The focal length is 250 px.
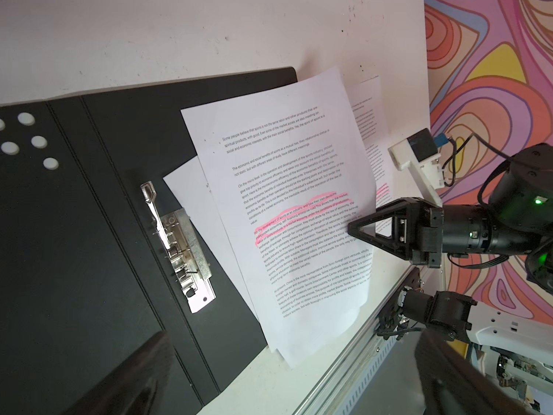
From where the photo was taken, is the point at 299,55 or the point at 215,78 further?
the point at 299,55

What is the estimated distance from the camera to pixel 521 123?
53.5 cm

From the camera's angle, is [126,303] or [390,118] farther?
[390,118]

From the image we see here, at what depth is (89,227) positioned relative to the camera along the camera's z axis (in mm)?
203

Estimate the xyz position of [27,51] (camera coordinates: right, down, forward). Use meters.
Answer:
(-0.169, -0.099, 0.177)

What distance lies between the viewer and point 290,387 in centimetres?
36.6

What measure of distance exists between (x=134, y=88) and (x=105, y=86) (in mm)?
20

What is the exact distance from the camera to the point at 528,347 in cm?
38.0

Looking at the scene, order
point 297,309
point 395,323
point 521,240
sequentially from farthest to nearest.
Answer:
point 395,323 → point 297,309 → point 521,240

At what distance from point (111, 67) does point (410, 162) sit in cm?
31.8

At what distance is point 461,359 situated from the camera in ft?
0.240

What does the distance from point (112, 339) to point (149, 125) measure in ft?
0.576

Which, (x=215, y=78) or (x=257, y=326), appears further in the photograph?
(x=257, y=326)

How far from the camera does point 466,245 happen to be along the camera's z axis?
279 millimetres

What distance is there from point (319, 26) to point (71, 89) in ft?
1.009

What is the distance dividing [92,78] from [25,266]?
0.138 metres

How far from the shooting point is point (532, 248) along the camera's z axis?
0.259m

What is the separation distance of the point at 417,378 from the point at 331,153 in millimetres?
724

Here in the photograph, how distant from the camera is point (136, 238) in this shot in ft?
0.734

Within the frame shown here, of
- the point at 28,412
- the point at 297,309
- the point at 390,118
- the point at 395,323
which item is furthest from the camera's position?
the point at 395,323

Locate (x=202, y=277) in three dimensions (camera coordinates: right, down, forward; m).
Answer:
(-0.077, 0.069, 0.263)

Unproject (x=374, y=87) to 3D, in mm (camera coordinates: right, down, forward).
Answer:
(184, -209, 447)

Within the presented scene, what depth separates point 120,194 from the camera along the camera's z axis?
0.214m
